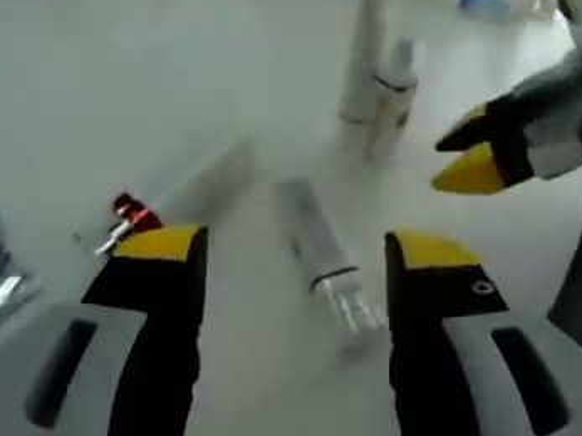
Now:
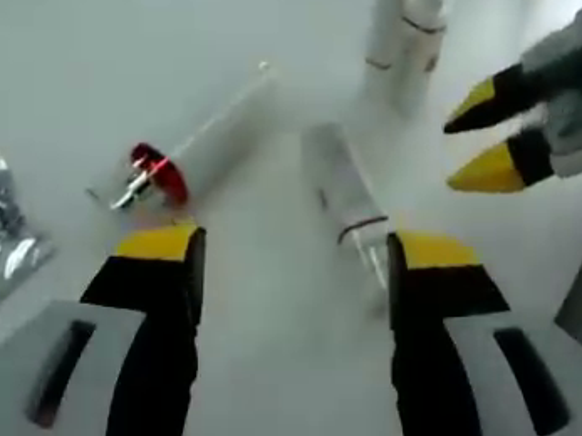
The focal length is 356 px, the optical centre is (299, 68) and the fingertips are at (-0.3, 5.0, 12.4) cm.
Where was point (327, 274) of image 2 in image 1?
[302, 320]
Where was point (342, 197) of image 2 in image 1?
[314, 248]
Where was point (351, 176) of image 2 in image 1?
[322, 230]
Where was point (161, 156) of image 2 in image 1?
[142, 206]
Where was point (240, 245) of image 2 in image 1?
[218, 292]
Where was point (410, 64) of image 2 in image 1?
[382, 119]
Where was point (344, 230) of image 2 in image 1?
[316, 280]
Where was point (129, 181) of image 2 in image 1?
[112, 229]
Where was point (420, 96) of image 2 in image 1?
[391, 150]
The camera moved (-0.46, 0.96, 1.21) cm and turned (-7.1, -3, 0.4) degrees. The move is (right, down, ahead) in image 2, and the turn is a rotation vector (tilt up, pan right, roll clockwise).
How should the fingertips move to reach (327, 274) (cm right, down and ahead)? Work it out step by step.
Match in image 1: (302, 320)
Lens distortion: too large to triangulate
Depth ≈ 17.4 cm
Right of the camera ≈ 1.6 cm
Down from the camera ≈ 11.4 cm
From the fingertips = (right, down, depth) − fingertips = (1.6, 11.4, 17.4) − (-0.3, 5.0, 12.4) = (1.9, 6.4, 5.0) cm
Between the fingers? no
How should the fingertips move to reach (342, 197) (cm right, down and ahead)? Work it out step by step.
Match in image 1: (314, 248)
Lens distortion: too large to triangulate
Depth ≈ 18.7 cm
Right of the camera ≈ 2.4 cm
Down from the camera ≈ 7.1 cm
From the fingertips = (right, down, depth) − fingertips = (2.4, 7.1, 18.7) − (-0.3, 5.0, 12.4) = (2.7, 2.1, 6.3) cm
Between the fingers? no
